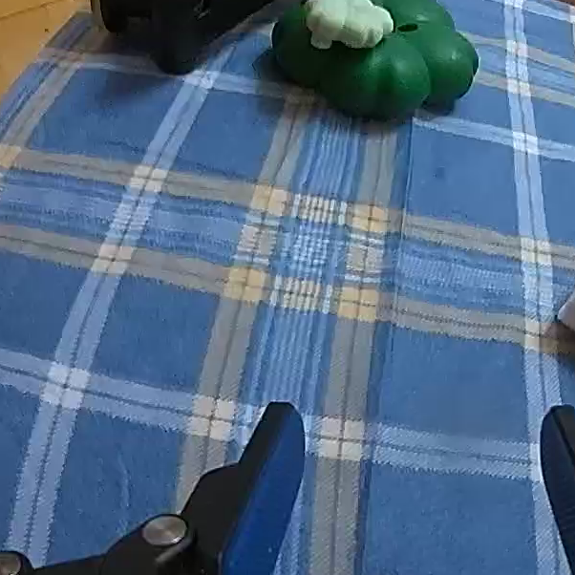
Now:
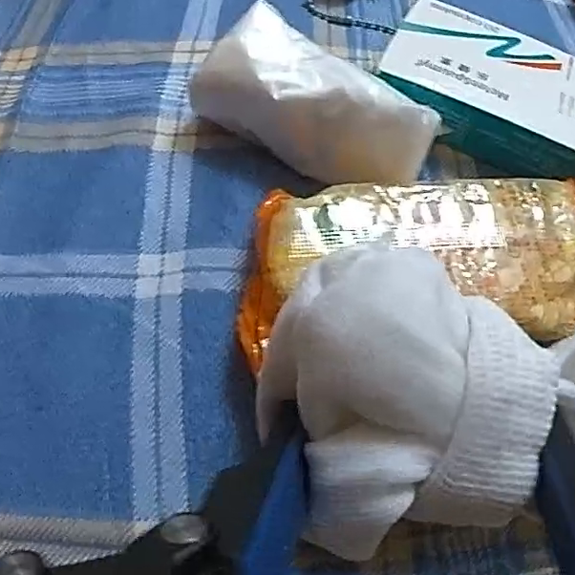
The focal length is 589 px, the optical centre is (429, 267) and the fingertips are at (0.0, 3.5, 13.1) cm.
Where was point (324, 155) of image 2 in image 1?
out of view
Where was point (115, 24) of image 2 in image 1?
[456, 201]
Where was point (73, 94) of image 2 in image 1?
[441, 274]
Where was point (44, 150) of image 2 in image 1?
[427, 330]
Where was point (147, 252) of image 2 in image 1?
[534, 442]
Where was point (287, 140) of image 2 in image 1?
out of view
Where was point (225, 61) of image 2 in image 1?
out of view
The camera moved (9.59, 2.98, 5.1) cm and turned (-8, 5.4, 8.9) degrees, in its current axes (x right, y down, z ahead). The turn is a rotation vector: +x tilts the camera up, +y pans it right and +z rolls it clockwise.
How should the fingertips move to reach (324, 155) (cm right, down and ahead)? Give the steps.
In image 1: out of view, so can't triangulate
Depth ≈ 15.2 cm
Right of the camera = (x - centre x) × depth / focal length = (324 - 429) × 15.2 / 589 = -2.7 cm
Down from the camera = (y - centre y) × depth / focal length = (155 - 267) × 15.2 / 589 = -2.9 cm
From the fingertips = (right, down, depth) - fingertips = (-2.7, -2.9, 15.2) - (0.0, 3.5, 13.1) = (-2.7, -6.4, 2.1) cm
Between the fingers? no
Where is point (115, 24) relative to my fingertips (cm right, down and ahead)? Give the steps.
In image 1: (456, 201)
Lens distortion: too large to triangulate
Depth ≈ 17.7 cm
Right of the camera ≈ -11.4 cm
Down from the camera ≈ -8.8 cm
From the fingertips = (right, down, depth) - fingertips = (-11.4, -8.8, 17.7) - (0.0, 3.5, 13.1) = (-11.4, -12.3, 4.6) cm
Between the fingers? no
